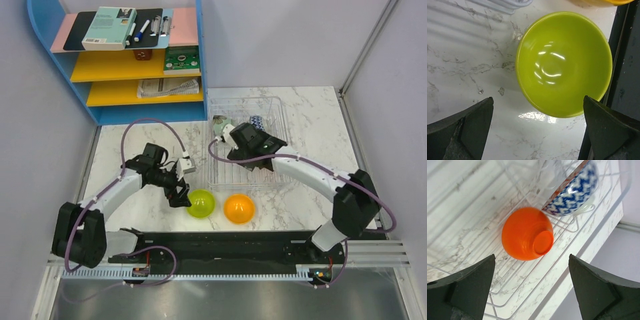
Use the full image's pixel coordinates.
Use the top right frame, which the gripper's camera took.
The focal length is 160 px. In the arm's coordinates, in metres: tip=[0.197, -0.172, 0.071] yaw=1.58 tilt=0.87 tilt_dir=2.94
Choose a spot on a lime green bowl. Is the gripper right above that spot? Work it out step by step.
Lime green bowl: pixel (564, 65)
Going straight down, the gripper lands at: (535, 99)
Gap right in the image: about 0.046 m
Gap up in the image: about 0.037 m
Image right, in the arm's axes = (cos(yaw), sin(yaw)) = (cos(1.58), sin(1.58)) = (-0.009, 1.000)
Image up, in the arm's axes = (-sin(yaw), cos(yaw)) = (-1.000, -0.009)
Move = gap right * image right + gap up * image up = 0.046 * (-0.009, 1.000) + 0.037 * (-1.000, -0.009) = (-0.037, 0.046) m
Target = tip + move = (0.197, -0.172) + (-0.037, 0.046) = (0.160, -0.126) m
Length of the move = sqrt((-0.037)^2 + 0.046^2) = 0.059 m
Lined up (within 0.02 m)? 0.059 >= 0.02, so no
